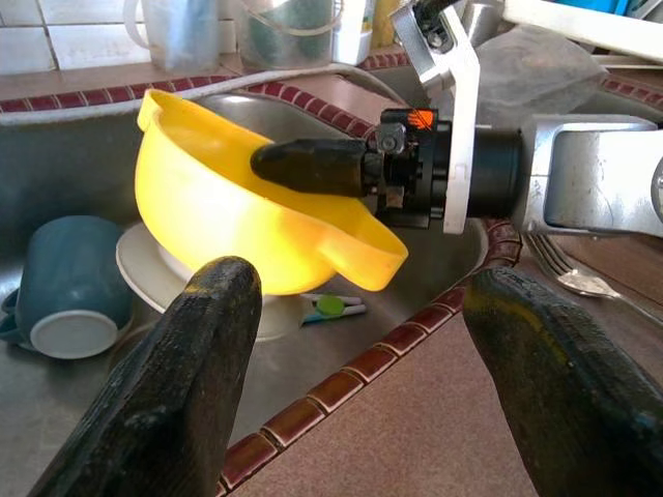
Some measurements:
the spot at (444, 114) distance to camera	8.1 inches
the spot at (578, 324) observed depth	2.8 inches
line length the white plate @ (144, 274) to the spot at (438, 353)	5.5 inches
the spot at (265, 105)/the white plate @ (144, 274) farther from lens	the spot at (265, 105)
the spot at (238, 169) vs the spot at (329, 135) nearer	the spot at (238, 169)
